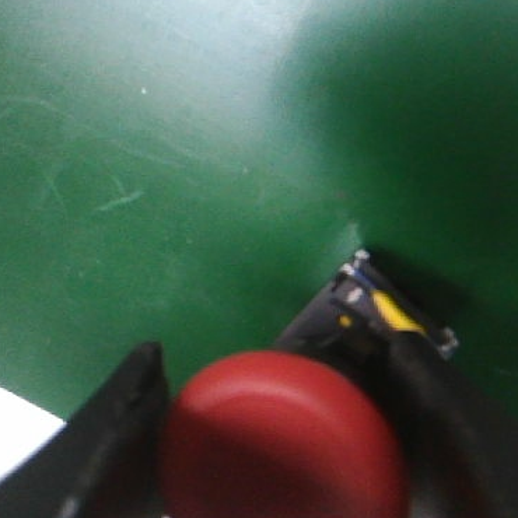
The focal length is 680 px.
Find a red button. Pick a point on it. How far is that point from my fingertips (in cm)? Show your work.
Where the fingertips would meet: at (284, 391), depth ≈ 11.7 cm
Red button: at (283, 461), depth ≈ 9.2 cm
Ahead = object depth − fingertip depth = 9.2 − 11.7 = -2.5 cm
Right of the fingertips ≈ 0.0 cm
Down from the fingertips ≈ 0.2 cm
Total distance = √(ahead² + right² + down²) = √((-2.5)² + 0.0² + 0.2²) = 2.5 cm
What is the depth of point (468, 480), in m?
0.07
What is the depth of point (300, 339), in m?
0.15
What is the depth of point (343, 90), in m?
0.17
